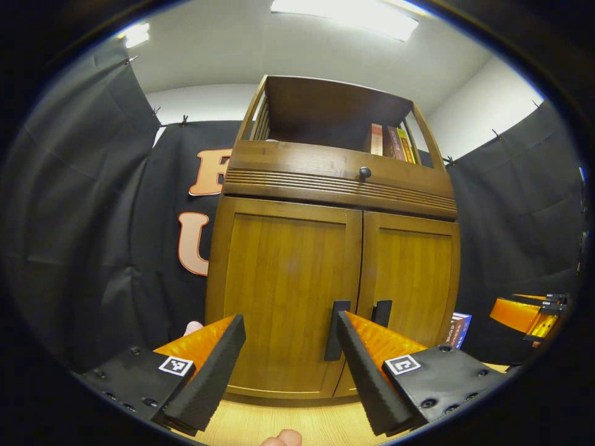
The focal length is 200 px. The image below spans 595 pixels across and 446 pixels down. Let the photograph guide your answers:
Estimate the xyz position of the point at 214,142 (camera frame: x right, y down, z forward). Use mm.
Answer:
(-468, -527, 975)

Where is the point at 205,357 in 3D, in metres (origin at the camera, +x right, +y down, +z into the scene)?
(-0.046, 0.078, 0.071)

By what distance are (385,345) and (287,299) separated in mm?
265

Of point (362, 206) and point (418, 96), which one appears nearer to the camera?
point (362, 206)

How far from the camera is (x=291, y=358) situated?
297 mm

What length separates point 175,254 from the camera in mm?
828

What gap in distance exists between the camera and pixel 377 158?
1.394ft

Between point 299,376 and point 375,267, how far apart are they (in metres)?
0.300

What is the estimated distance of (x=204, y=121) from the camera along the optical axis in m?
1.039

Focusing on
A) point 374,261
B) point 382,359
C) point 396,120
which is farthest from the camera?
point 396,120

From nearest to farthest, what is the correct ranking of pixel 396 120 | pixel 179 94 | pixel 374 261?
1. pixel 374 261
2. pixel 396 120
3. pixel 179 94

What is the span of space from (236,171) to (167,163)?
0.834 metres

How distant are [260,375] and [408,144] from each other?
91.2cm

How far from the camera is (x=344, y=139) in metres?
0.884

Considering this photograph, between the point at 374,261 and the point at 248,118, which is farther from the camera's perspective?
the point at 248,118

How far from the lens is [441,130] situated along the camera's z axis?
65.64 inches

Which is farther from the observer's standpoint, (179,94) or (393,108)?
(179,94)

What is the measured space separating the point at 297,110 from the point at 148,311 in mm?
1318

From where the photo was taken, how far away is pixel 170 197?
34.59 inches

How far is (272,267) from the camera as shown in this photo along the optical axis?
33.8 centimetres

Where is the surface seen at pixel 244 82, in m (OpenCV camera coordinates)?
(-0.689, -2.164, 1.953)

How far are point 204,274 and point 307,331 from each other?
0.674 metres

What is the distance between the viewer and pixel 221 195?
36.3 cm
